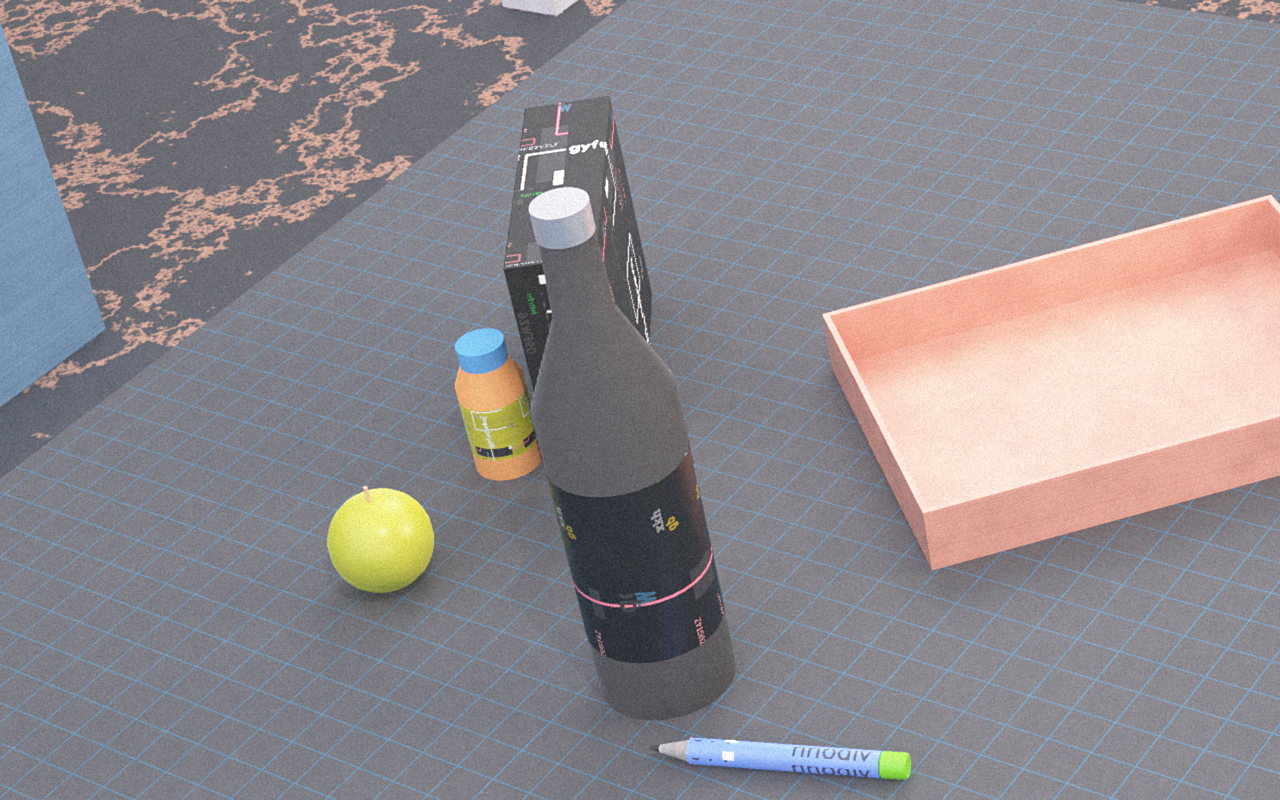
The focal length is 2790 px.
how far away is the bottle at <624, 486> from the marker at <790, 758>
Measure in m. Leave out the unit.
0.17
Measure the straight-line distance from the tray at <1073, 382> to the spot at pixel <952, 379>. Measure in m. Leave out the unit.
0.07
Is the marker at <790, 758> in front of the spot at pixel <501, 58>, as seen from the camera?
Yes.
What distance separates the bottle at <624, 486> from the camera? Measure in m. Leave out the unit.
1.41
does the spot at pixel <1103, 335> exceed 3 m in distance from the camera
No.
Is the spot at pixel <631, 140> or is the spot at pixel <703, 480> the farther one from the camera?
spot at pixel <631, 140>
What distance is the spot at pixel <84, 423> from the camera at? Measure in m. Leave out the unit.
1.85
